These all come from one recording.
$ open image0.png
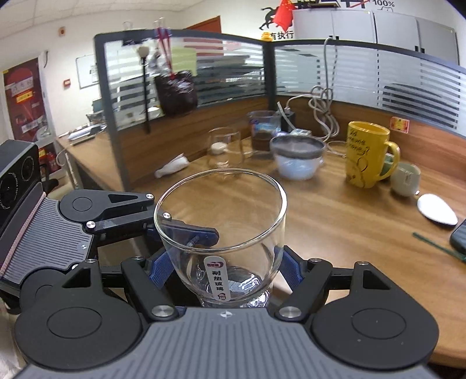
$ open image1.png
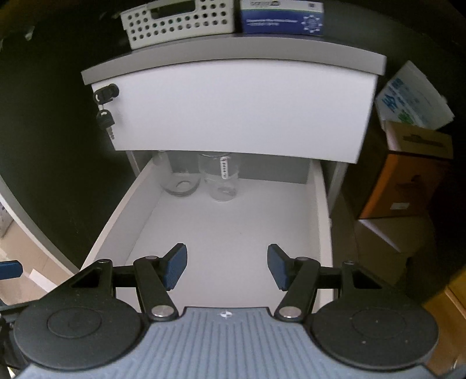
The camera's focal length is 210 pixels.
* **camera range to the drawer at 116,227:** 310 mm.
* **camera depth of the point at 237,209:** 402 mm.
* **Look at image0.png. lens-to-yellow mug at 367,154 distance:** 338 mm.
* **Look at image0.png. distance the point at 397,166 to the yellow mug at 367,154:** 73 mm.
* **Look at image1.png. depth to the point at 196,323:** 54 mm.
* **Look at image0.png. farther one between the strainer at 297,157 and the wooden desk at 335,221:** The strainer.
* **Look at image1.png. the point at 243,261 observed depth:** 330 mm.
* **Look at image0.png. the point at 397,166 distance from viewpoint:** 326 mm.
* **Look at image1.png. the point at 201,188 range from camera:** 440 mm.
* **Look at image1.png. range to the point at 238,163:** 369 mm.
